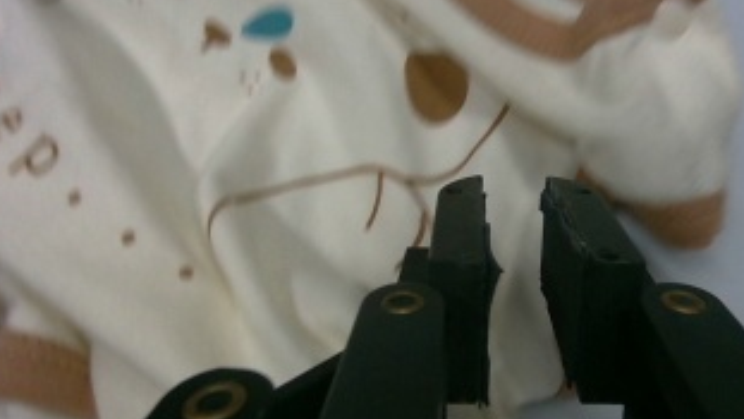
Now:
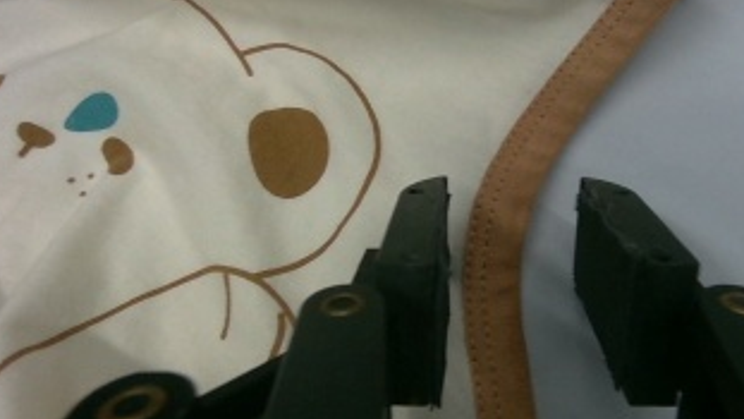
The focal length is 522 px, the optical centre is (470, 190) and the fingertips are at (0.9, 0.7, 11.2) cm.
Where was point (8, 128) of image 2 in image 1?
[195, 23]
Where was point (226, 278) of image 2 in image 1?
[379, 179]
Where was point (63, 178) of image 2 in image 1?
[236, 76]
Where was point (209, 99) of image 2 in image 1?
[371, 29]
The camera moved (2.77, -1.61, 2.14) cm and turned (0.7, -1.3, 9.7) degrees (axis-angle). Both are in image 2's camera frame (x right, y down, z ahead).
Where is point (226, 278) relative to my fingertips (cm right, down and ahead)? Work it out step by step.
Same point in image 1: (379, 179)
Lens distortion: small
With the camera's turn undone = (379, 179) rotated by (-0.7, 1.3, -9.7) degrees = (391, 200)
Disparity in x = 391 - 226 = 165 px
Pixels from centre = 391 - 470 = -79 px
Depth = (focal length * move right - pixels from centre * move ahead) / disparity = (522 * 2.77 - (-79) * 2.14) / 165 = (1445.94 - (-169.06)) / 165 = 1615 / 165 = 9.8 cm
Right of the camera = (x - centre x) * depth / focal length = (226 - 470) * 9.8 / 522 = -4.6 cm
Down from the camera = (y - centre y) * depth / focal length = (278 - 190) * 9.8 / 522 = 1.7 cm
From the fingertips = (right, down, depth) - fingertips = (-4.6, 1.7, 9.8) - (0.9, 0.7, 11.2) = (-5.5, 1.0, -1.4) cm
Between the fingers? no
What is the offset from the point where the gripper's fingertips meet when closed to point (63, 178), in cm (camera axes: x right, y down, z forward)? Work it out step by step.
Same point in image 1: (236, 76)
Lens distortion: small
With the camera's turn undone = (236, 76) rotated by (-0.7, 1.3, -9.7) degrees = (235, 123)
Disparity in x = 235 - 63 = 172 px
Pixels from centre = 235 - 470 = -235 px
Depth = (focal length * move right - pixels from centre * move ahead) / disparity = (522 * 2.77 - (-235) * 2.14) / 172 = (1445.94 - (-502.9)) / 172 = 1948.84 / 172 = 11.3 cm
Right of the camera = (x - centre x) * depth / focal length = (63 - 470) * 11.3 / 522 = -8.8 cm
Down from the camera = (y - centre y) * depth / focal length = (178 - 190) * 11.3 / 522 = -0.3 cm
From the fingertips = (right, down, depth) - fingertips = (-8.8, -0.3, 11.3) - (0.9, 0.7, 11.2) = (-9.7, -1.0, 0.1) cm
Between the fingers? no
